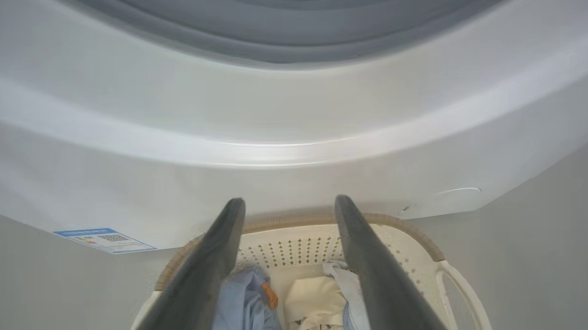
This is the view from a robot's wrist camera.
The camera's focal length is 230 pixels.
Q: Measure the straight-line distance from the blue label sticker at pixel (x=104, y=239) to the round filter cover at pixel (x=455, y=190).
[A] 449 mm [B] 244 mm [C] 824 mm
A: A
Q: Measure the straight-line distance from pixel (x=333, y=163) to the blue garment at pixel (x=244, y=299).
[A] 197 mm [B] 283 mm
A: A
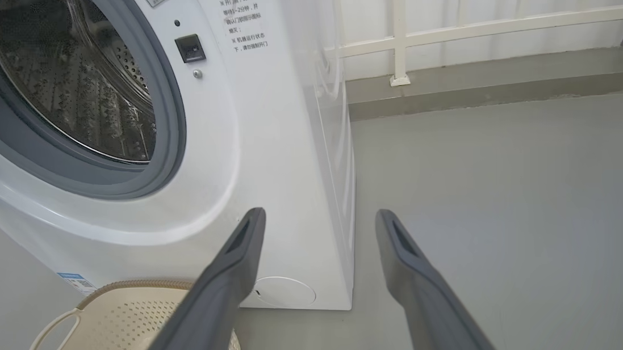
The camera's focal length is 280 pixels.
Q: Measure the straight-line distance from the drum at pixel (x=62, y=75) to the washing machine at pixel (x=277, y=154).
[A] 1958 mm [B] 550 mm [C] 3697 mm [D] 1037 mm
A: B
Q: Measure the straight-line distance from pixel (x=550, y=134) to pixel (x=511, y=189).
[A] 505 mm [B] 939 mm [C] 272 mm
A: C
